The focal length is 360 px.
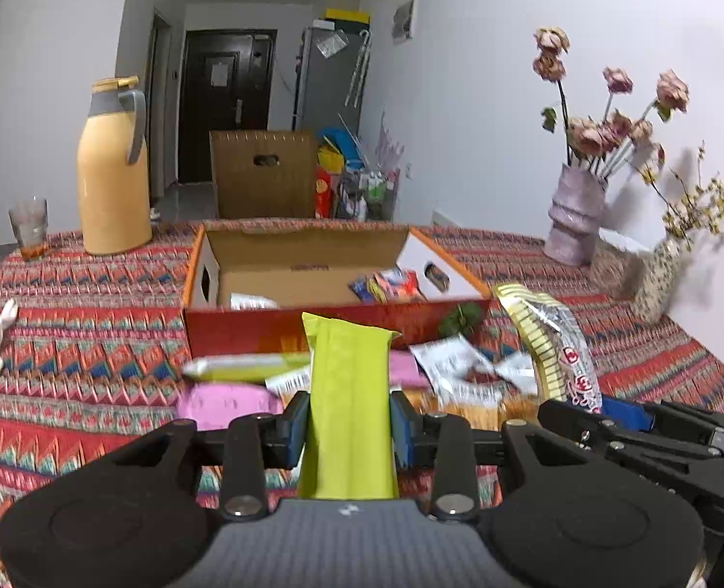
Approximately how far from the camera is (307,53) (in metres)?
2.543

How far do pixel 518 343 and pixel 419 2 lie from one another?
2.246 metres

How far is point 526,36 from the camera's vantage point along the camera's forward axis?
0.976 meters

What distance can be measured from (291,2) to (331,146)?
8.866 ft

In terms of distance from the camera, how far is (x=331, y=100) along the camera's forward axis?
279.7 centimetres

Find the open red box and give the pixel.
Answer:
[258, 326]

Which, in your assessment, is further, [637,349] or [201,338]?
[637,349]

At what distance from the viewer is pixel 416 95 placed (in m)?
1.889

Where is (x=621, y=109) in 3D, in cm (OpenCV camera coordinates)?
(67.0, -48.3, 66.4)

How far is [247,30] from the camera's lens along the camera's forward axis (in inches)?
139.63

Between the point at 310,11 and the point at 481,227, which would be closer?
the point at 481,227

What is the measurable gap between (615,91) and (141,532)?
0.818 m

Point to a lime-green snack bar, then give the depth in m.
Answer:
(349,403), 0.144 m

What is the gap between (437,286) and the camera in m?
0.497

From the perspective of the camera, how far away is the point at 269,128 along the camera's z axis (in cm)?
434.2

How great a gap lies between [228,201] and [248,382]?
1.005 m

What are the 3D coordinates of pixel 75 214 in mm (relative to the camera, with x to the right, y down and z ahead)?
(-2240, -663, 2153)

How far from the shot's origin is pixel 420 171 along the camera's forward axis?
188.7 centimetres
